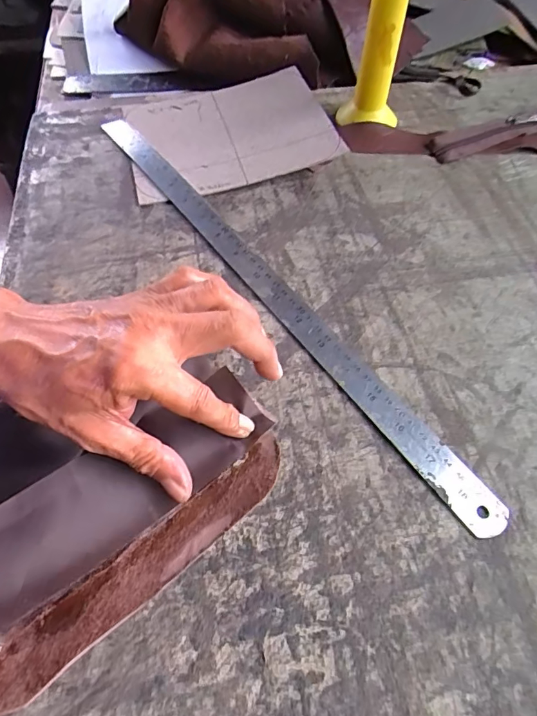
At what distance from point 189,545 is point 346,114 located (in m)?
0.436

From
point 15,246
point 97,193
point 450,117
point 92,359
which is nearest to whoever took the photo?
point 92,359

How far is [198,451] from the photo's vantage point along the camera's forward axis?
26.1cm

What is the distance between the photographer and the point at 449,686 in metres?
0.209

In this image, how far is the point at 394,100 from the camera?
0.494m

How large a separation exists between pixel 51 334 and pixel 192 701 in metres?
0.181

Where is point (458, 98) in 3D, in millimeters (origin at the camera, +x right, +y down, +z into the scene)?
(214, -292, 514)

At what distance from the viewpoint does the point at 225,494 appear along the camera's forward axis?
0.251m

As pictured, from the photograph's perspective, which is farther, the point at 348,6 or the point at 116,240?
the point at 348,6

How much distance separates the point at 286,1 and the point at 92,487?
567 mm

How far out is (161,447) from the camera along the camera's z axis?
0.239 meters

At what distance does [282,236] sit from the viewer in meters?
0.370

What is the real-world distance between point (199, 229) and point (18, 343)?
0.635 ft

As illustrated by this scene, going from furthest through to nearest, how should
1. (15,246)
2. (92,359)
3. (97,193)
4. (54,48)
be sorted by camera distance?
(54,48) → (97,193) → (15,246) → (92,359)

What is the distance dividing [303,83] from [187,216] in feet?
0.737

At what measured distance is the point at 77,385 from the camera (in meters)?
0.212

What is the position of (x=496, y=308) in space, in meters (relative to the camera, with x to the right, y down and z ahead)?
(0.168, -0.037, 0.335)

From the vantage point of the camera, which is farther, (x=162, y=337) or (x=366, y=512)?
(x=366, y=512)

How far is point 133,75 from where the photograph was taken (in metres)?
0.554

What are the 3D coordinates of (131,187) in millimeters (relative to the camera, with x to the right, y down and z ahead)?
(-122, -151, 403)

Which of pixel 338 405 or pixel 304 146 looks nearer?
pixel 338 405

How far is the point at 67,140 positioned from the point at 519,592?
0.511 meters

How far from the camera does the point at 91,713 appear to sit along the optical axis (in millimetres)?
201
